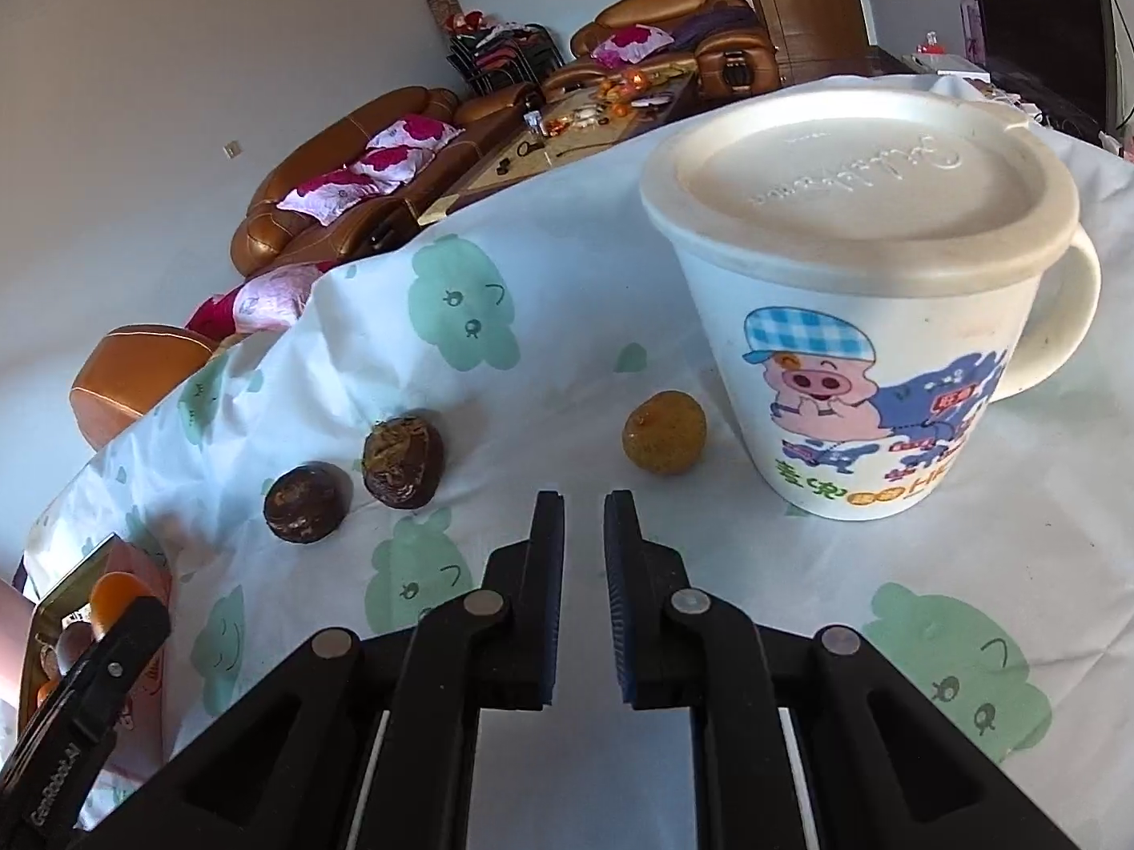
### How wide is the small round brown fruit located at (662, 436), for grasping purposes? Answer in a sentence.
For the small round brown fruit located at (662, 436), the width is 1.0 inches.

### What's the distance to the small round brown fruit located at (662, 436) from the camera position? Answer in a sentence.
Judging by eye, the small round brown fruit located at (662, 436) is 6.0 inches from the camera.

